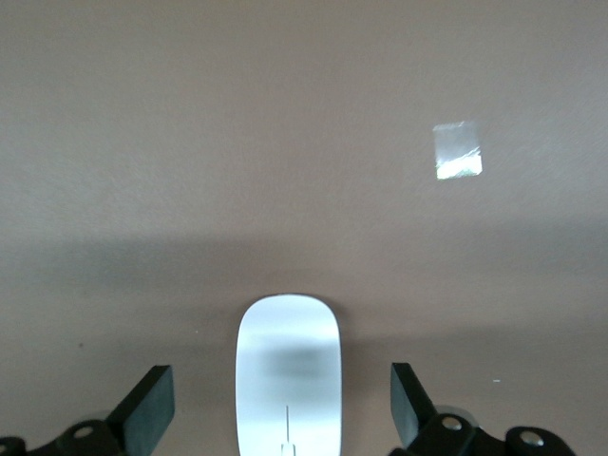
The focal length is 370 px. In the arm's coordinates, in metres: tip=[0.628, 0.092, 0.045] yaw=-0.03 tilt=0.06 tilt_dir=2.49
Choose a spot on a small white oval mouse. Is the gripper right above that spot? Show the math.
Small white oval mouse: pixel (288, 346)
Going straight down, the gripper lands at: (293, 335)
Gap right in the picture ≈ -0.003 m
Gap up in the picture ≈ -0.006 m
Picture right, in the arm's axes = (cos(yaw), sin(yaw)) = (cos(-0.03), sin(-0.03)) = (1.000, -0.030)
Picture up, in the arm's axes = (-sin(yaw), cos(yaw)) = (0.030, 1.000)
Move = gap right · picture right + gap up · picture up = -0.003 · (1.000, -0.030) + (-0.006) · (0.030, 1.000) = (-0.003, -0.006) m
Goal = tip + move = (0.628, 0.092) + (-0.003, -0.006) = (0.625, 0.086) m
Distance to move = √((-0.003)² + (-0.006)²) = 0.007 m
Lined up (within 0.02 m)? 0.007 < 0.02, so yes
